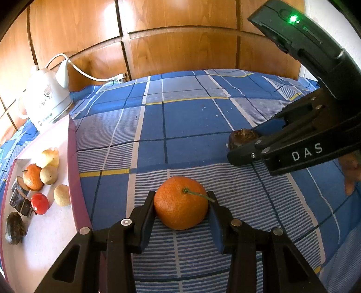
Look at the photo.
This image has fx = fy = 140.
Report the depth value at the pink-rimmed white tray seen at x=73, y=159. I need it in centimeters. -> about 14.3 cm
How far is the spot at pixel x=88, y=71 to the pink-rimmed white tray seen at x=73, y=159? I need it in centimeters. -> about 41.3 cm
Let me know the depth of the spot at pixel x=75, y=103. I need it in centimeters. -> about 34.9 cm
